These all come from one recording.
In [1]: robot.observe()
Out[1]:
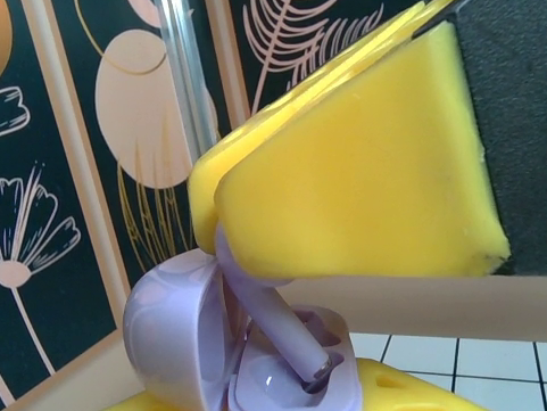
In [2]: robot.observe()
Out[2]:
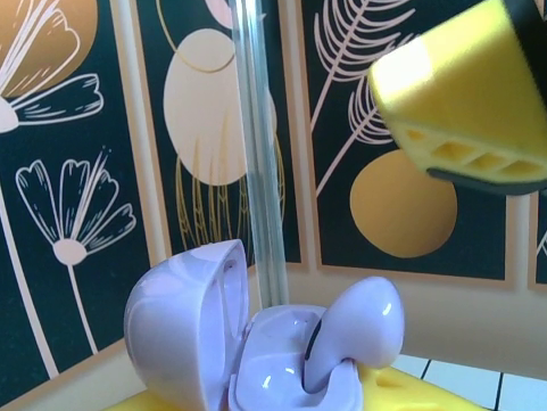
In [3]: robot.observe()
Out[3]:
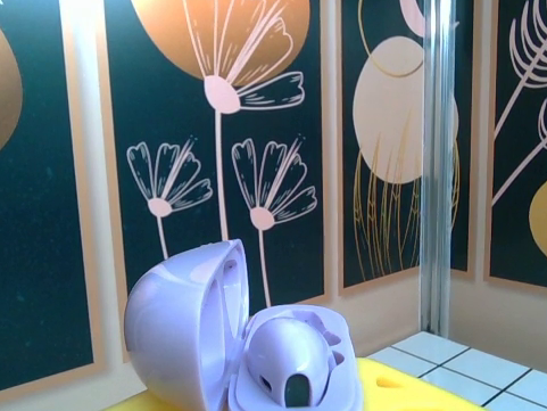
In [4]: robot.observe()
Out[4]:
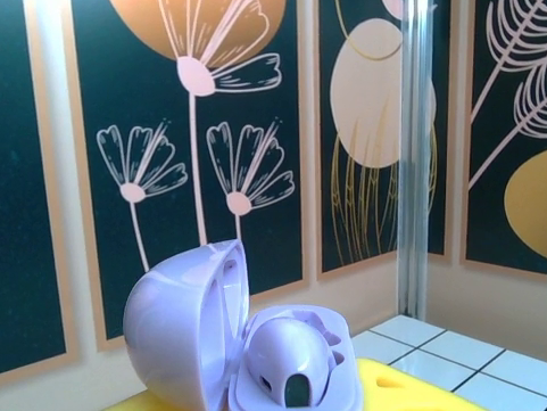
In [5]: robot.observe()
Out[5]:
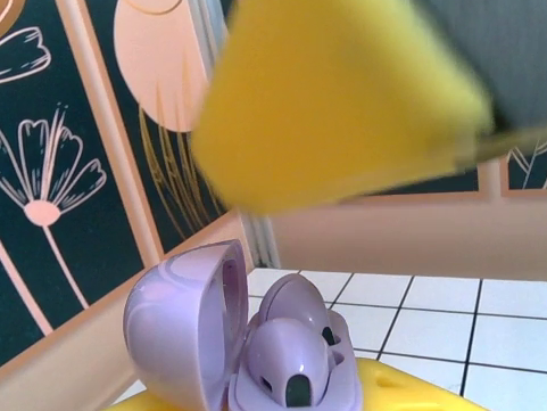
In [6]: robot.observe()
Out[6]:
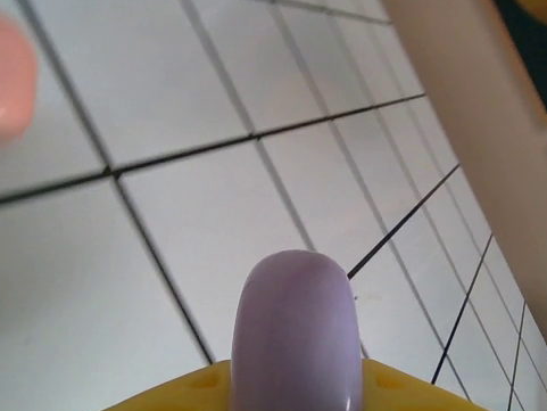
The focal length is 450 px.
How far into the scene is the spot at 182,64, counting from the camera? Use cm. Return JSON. {"answer_cm": 24}
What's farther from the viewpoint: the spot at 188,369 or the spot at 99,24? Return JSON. {"answer": "spot at 99,24"}
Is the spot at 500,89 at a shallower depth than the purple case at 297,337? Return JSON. {"answer": false}
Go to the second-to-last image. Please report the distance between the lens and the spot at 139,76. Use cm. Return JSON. {"answer_cm": 67}
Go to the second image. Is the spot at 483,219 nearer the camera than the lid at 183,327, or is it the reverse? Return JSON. {"answer": "lid at 183,327"}
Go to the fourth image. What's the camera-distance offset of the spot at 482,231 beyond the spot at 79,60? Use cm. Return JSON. {"answer_cm": 30}
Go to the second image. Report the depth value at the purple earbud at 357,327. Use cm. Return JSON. {"answer_cm": 7}
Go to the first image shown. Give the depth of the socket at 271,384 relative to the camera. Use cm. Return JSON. {"answer_cm": 7}
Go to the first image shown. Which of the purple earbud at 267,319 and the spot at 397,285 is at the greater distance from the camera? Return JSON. {"answer": "spot at 397,285"}
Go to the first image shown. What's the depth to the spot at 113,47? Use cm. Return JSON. {"answer_cm": 67}
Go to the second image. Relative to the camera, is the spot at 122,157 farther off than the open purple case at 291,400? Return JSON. {"answer": true}
